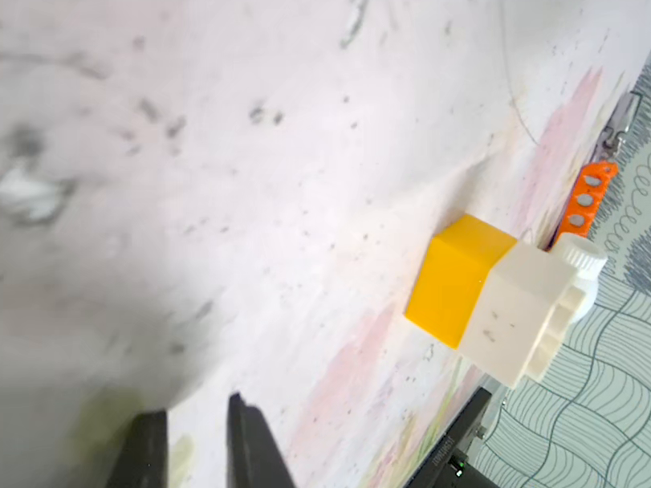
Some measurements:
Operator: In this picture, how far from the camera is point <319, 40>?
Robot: 3.4 inches
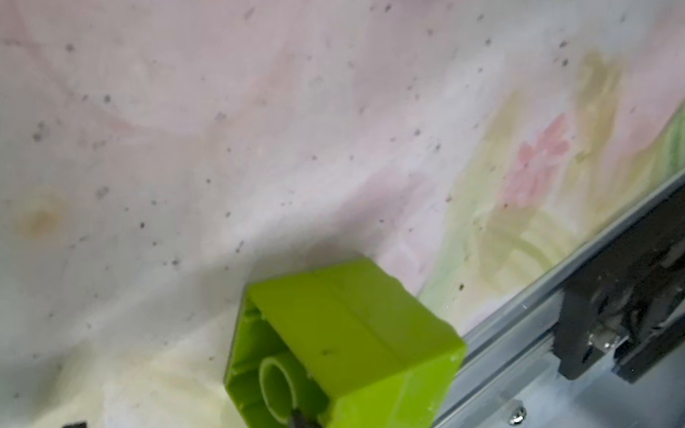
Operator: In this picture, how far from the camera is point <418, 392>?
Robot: 4.3 inches
